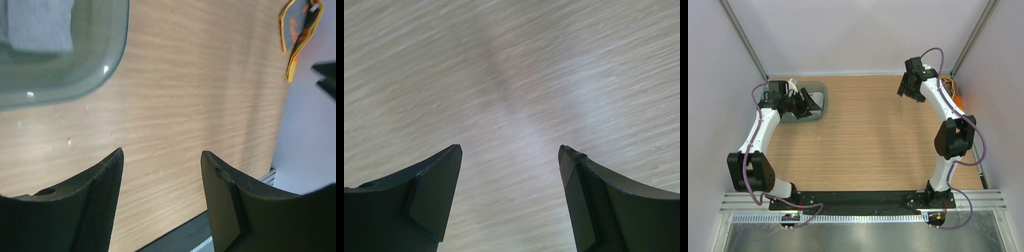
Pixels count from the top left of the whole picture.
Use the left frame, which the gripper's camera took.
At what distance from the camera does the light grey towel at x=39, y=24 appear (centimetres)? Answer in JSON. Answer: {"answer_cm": 22.1}
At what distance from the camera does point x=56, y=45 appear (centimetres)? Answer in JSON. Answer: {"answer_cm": 24.1}
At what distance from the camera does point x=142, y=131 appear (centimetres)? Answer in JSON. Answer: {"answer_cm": 36.6}
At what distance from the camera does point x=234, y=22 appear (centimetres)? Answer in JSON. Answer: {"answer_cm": 45.8}
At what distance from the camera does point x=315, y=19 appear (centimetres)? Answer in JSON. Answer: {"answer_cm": 64.9}
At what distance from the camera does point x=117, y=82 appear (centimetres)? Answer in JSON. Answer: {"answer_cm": 31.0}
